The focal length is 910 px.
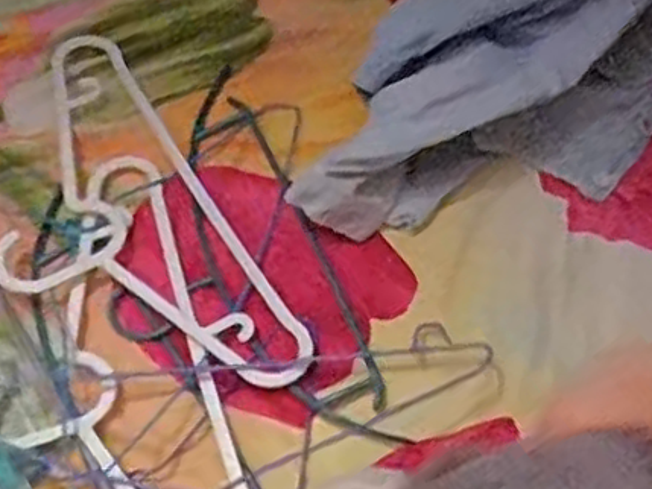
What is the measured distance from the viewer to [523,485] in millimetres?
289

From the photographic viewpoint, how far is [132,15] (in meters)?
0.827

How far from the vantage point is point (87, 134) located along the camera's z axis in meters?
0.804

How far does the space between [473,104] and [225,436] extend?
0.308 metres

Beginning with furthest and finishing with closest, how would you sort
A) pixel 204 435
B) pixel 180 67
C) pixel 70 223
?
pixel 180 67
pixel 70 223
pixel 204 435

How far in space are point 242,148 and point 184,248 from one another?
107mm

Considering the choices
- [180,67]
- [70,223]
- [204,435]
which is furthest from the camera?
[180,67]

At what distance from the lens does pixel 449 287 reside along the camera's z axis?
2.330 ft

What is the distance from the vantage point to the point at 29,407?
690mm

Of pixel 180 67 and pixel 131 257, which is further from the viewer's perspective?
pixel 180 67

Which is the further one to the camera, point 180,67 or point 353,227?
point 180,67

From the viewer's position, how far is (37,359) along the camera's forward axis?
70.9 centimetres

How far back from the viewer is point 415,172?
2.373 ft

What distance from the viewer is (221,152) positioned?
0.792 m

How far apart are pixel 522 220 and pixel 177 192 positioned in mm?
284

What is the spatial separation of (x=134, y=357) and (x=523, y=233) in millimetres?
321

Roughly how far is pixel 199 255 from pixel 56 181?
0.499ft

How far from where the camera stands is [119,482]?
0.653 m

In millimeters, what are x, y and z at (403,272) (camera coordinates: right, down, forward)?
(62, 22, 717)

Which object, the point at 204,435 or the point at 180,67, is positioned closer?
the point at 204,435

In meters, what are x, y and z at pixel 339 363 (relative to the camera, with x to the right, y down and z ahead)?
(0.011, 0.090, 0.686)

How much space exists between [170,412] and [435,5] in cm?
37.4

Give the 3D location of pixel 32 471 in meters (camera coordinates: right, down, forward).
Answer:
(-0.209, 0.164, 0.668)
